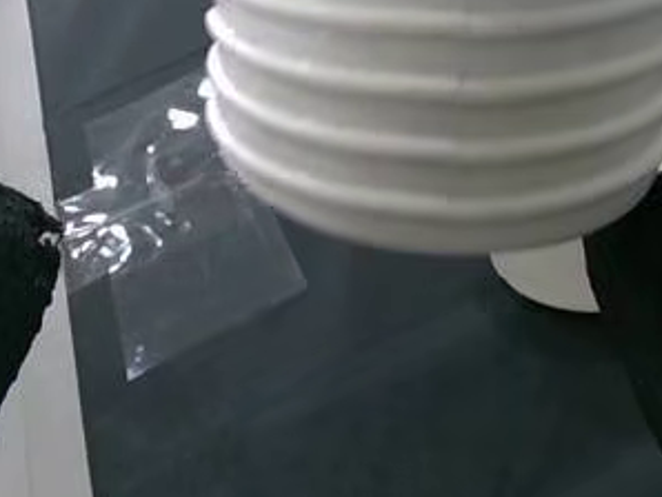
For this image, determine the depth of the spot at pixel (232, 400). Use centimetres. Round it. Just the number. 25
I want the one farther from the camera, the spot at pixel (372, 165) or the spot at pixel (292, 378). spot at pixel (292, 378)
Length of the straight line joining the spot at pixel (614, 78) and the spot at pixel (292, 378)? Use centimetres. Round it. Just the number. 19
